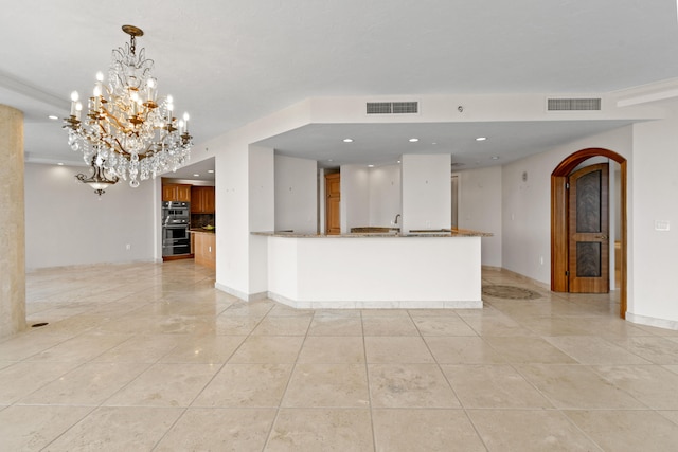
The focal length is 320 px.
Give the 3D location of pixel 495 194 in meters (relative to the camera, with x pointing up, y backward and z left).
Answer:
(0.74, -7.61, -3.66)

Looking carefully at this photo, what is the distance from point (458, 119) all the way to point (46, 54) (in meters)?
4.13

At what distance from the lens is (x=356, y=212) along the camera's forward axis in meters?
7.85

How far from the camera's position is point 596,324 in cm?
394

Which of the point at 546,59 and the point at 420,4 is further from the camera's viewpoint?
the point at 546,59

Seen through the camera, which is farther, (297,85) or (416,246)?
(416,246)

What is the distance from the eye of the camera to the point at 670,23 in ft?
8.04

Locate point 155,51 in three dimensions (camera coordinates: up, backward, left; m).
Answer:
(1.51, -2.80, 1.59)

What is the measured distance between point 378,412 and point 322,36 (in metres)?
2.82

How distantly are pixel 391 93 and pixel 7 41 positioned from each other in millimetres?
3500

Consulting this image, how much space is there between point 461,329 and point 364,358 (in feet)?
4.59

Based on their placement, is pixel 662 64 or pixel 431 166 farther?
pixel 431 166

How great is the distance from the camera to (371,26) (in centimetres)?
248

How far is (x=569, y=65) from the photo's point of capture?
308 cm

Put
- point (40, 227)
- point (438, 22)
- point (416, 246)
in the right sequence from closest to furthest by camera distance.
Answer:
point (438, 22) < point (416, 246) < point (40, 227)

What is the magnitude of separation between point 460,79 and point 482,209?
5092mm

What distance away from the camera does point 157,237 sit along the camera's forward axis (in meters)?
9.48

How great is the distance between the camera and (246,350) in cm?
317

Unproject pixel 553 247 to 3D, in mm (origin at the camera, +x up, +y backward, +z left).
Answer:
(-368, -5629, -3721)

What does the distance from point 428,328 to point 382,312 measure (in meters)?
0.80

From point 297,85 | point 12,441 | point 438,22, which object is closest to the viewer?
point 12,441

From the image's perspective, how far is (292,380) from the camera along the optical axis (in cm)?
258

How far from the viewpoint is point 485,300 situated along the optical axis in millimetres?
5090
